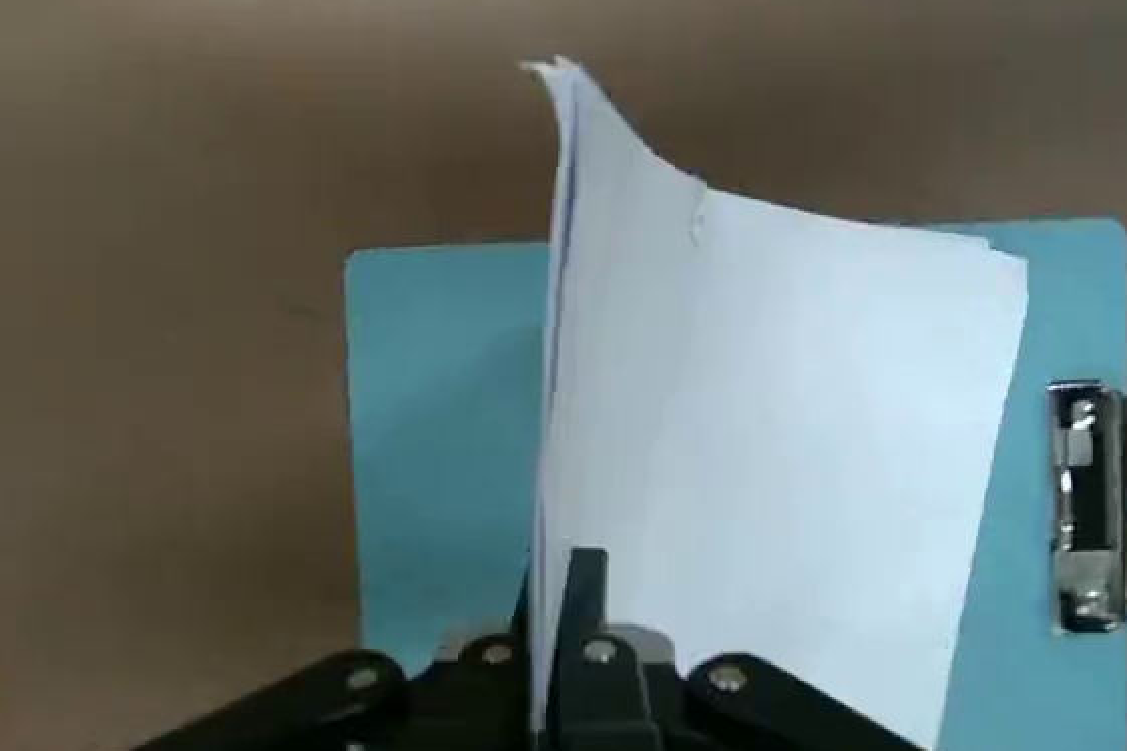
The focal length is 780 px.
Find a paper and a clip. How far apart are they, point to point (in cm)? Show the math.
Paper: pixel (772, 470), depth: about 28.2 cm
Clip: pixel (1091, 511), depth: about 29.4 cm
Difference in the image plane: about 12.6 cm
Depth difference = 29.4 - 28.2 = 1.2 cm
Total distance = sqrt(difference in the image plane^2 + depth difference^2) = sqrt(12.6^2 + 1.2^2) = 12.7 cm
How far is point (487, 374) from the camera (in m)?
0.319
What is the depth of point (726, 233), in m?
0.272
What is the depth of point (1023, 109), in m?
0.296
